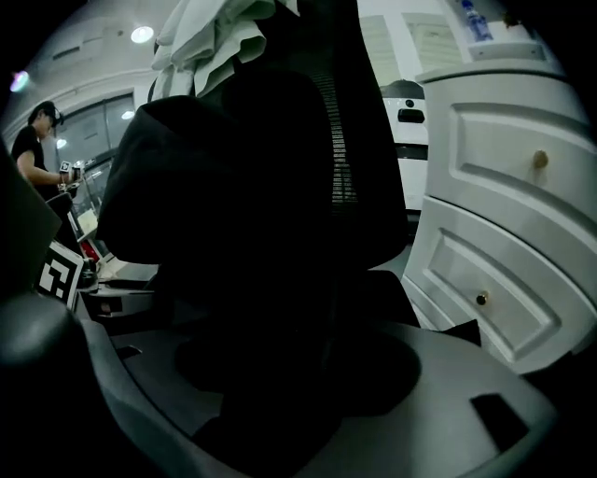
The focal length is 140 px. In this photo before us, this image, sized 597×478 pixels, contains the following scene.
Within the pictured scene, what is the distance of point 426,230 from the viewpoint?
0.208 metres

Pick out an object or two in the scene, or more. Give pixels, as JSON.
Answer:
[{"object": "white drawer cabinet", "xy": [505, 216]}, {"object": "person", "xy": [33, 140]}]

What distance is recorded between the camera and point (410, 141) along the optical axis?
20.85 inches
